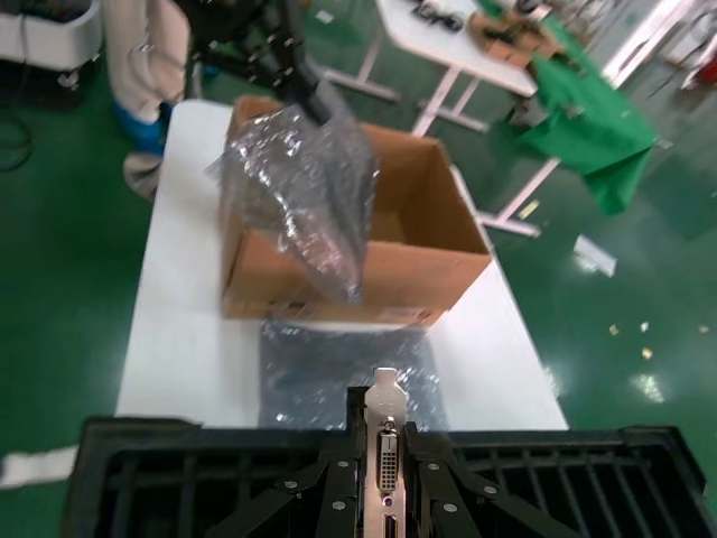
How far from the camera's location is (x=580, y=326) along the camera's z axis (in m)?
2.009

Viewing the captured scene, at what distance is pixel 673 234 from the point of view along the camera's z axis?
3114mm

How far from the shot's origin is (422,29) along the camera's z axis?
150.7cm

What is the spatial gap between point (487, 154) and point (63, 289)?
7.840ft

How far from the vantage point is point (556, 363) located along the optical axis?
1792 mm

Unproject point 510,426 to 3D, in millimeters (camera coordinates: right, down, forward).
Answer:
(204, 211, 596)

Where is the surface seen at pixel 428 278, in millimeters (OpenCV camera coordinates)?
(85, 8, 550)

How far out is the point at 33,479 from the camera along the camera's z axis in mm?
852

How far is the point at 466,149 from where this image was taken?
2.682 metres

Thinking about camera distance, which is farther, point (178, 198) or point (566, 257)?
point (566, 257)

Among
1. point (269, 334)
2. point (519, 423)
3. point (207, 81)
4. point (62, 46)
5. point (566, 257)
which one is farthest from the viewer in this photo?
point (566, 257)

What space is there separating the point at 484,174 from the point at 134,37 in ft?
6.225

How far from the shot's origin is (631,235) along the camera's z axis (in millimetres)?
2815

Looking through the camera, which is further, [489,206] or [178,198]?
[489,206]

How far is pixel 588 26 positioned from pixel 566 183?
13.468 feet

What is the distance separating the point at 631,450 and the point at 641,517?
0.063m

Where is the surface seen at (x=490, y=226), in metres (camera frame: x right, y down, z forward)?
(0.656, -0.228, 2.228)

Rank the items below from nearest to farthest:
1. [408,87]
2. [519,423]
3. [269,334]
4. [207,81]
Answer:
[269,334] < [519,423] < [207,81] < [408,87]

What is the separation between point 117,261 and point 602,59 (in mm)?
3026

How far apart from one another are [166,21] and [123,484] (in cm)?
141.4

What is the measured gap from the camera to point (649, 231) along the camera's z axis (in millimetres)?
2976

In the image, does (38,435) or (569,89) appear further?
(569,89)

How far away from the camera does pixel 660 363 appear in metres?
2.080
